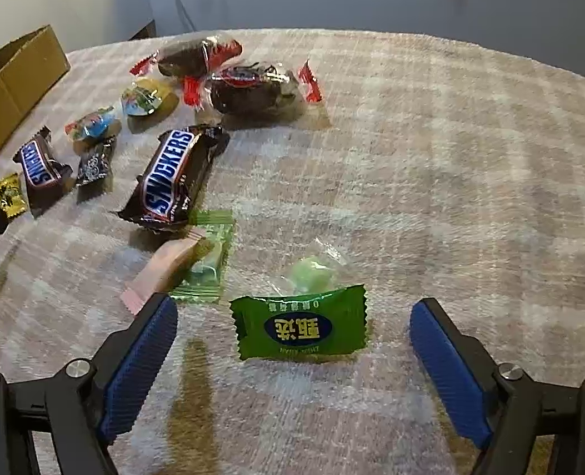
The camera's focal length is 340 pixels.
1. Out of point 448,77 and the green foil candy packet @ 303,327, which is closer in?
The green foil candy packet @ 303,327, it seems.
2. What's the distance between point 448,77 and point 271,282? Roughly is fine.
They're about 7 inches apart.
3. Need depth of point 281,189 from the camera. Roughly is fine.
Its depth is about 7 inches.
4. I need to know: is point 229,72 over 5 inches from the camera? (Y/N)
Y.
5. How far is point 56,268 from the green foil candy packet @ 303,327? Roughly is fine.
Close to 6 inches.
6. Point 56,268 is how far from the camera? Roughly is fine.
The camera is 6 inches from point 56,268.
